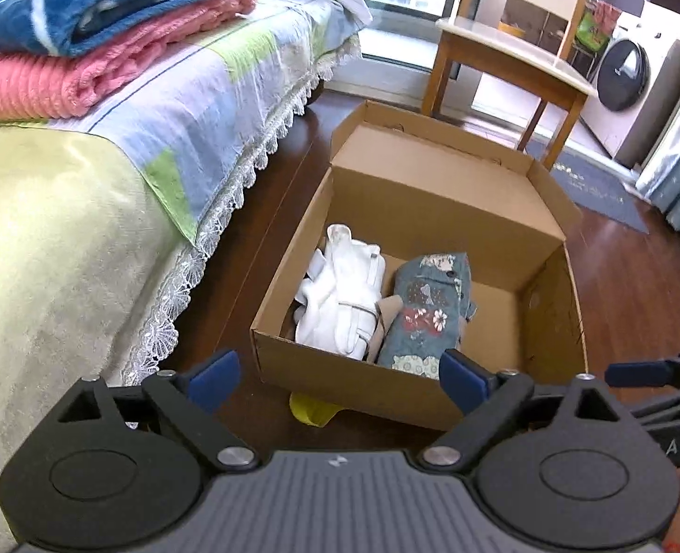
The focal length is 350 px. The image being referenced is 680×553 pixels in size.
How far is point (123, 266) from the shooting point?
264 mm

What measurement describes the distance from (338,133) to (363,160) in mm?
46

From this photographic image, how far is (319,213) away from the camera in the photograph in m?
0.375

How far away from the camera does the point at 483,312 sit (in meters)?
0.442

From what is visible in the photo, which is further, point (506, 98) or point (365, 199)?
point (506, 98)

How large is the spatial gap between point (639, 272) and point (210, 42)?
4.106 ft

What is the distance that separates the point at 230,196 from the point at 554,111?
1772 mm

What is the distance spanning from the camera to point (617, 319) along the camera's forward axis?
0.690 meters

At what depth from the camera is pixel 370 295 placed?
0.373m

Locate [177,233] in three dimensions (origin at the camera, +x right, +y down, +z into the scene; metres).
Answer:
(-0.183, -0.048, 0.364)

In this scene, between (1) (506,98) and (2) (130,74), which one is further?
(1) (506,98)

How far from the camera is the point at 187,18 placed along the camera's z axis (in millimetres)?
293

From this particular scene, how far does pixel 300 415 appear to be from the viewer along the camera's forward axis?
0.479m

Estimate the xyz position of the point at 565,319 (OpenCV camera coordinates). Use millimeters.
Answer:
(253, 48, 336)

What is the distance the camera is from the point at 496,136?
110.5cm

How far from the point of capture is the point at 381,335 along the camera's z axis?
36.1 cm

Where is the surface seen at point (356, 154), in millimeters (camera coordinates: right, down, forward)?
(21, -156, 433)

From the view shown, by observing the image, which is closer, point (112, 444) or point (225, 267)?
point (112, 444)

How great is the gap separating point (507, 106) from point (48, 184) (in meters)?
1.541

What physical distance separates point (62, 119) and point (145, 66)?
110 millimetres

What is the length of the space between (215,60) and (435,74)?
53.5 centimetres

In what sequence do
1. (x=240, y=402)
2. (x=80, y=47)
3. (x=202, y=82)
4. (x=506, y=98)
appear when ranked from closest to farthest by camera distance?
1. (x=80, y=47)
2. (x=202, y=82)
3. (x=240, y=402)
4. (x=506, y=98)

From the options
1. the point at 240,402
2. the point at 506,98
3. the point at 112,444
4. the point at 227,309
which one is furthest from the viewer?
the point at 506,98
